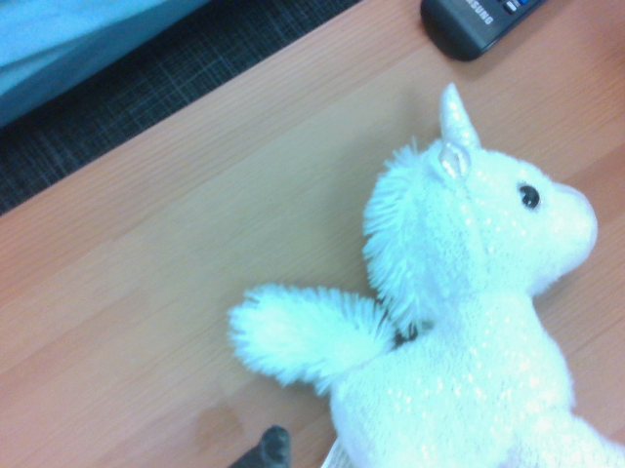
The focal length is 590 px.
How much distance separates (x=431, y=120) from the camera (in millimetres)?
330
